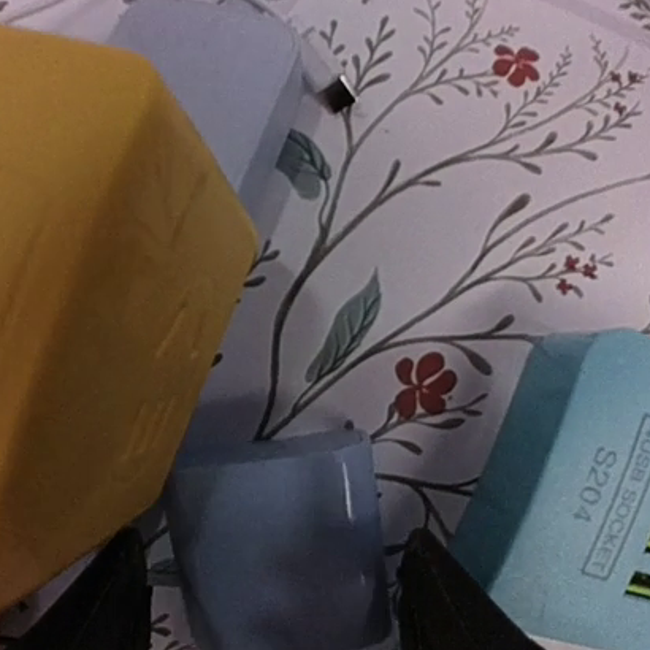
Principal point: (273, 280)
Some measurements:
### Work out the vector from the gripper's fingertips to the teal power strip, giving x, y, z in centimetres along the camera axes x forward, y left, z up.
(-1.1, -5.9, 0.8)

